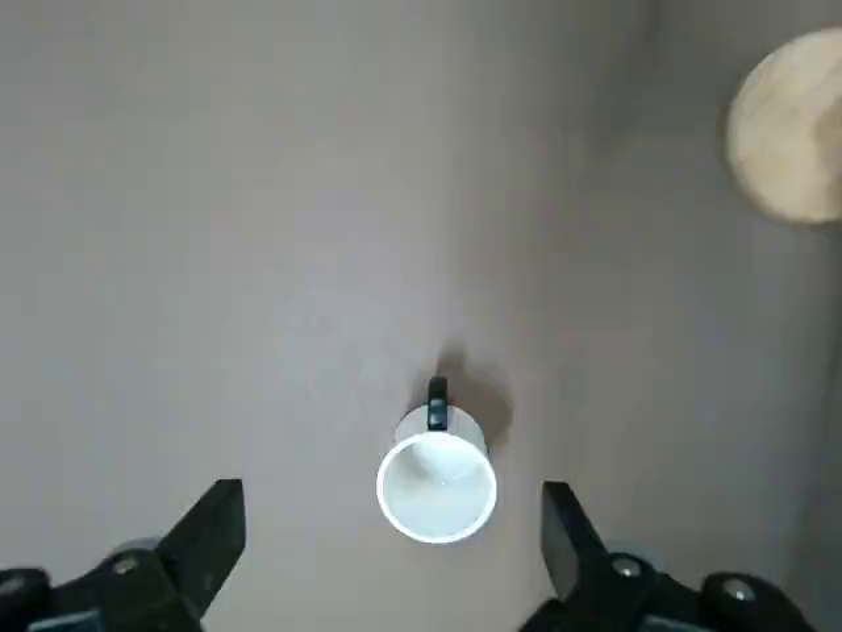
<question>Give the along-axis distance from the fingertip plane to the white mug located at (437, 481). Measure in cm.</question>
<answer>I'd say 31.8 centimetres.</answer>
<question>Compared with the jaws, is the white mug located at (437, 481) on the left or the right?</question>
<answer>For the white mug located at (437, 481), it's right.</answer>
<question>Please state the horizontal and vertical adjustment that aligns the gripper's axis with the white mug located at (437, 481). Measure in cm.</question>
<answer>It's 1.6 centimetres right and 14.2 centimetres down in the gripper's frame.</answer>
